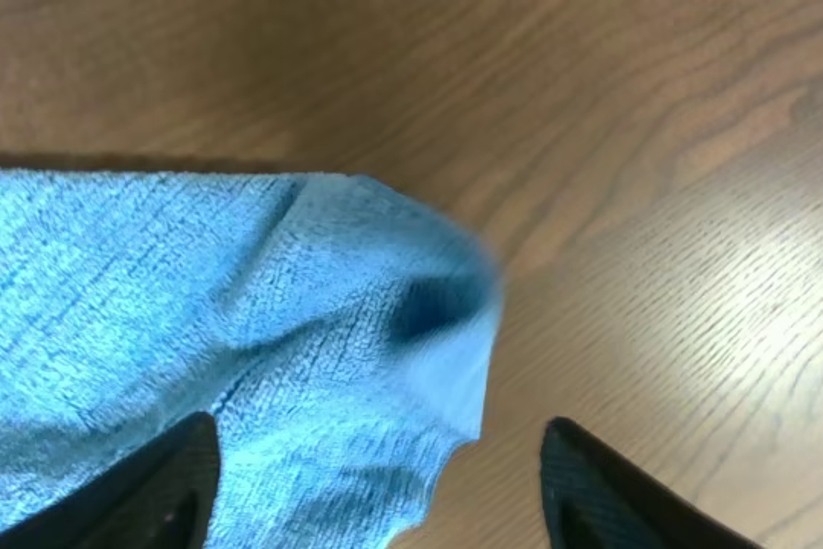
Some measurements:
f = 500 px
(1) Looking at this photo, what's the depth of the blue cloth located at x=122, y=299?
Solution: 0.188 m
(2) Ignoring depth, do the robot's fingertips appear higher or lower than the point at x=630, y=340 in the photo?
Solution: lower
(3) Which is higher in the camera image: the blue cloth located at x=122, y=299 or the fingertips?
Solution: the blue cloth located at x=122, y=299
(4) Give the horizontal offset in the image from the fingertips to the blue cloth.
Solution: left: 0.098 m
